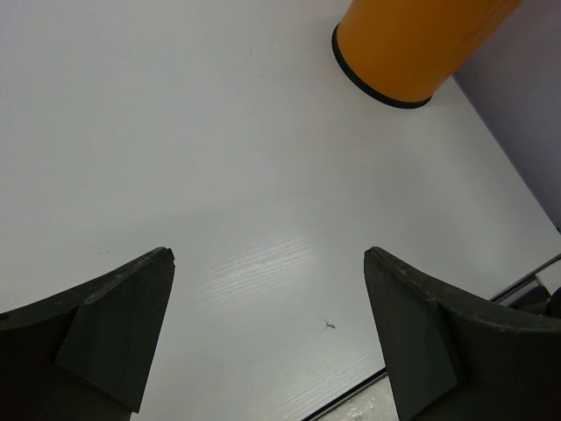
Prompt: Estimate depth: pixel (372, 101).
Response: 60.2 centimeters

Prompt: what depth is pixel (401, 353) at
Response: 10.6 centimeters

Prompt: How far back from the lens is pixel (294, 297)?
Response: 40.8 centimeters

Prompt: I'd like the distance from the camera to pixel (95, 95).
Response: 42.4 centimeters

